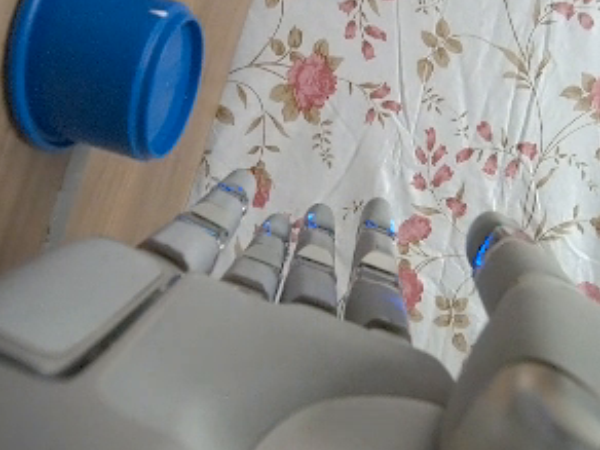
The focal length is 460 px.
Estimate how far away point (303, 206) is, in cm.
52.0
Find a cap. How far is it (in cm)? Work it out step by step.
Position in the image: (99, 54)
Opposite edges: (8, 42), (202, 60)
Apparent size = √((202 - 8)² + (60 - 42)²) = 195 px
Physical size ≈ 7.8 cm
Distance = focal length · physical size / apparent size = 460 · 7.8 / 195 = 18.4 cm
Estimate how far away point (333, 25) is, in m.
0.522
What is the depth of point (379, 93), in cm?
52.7
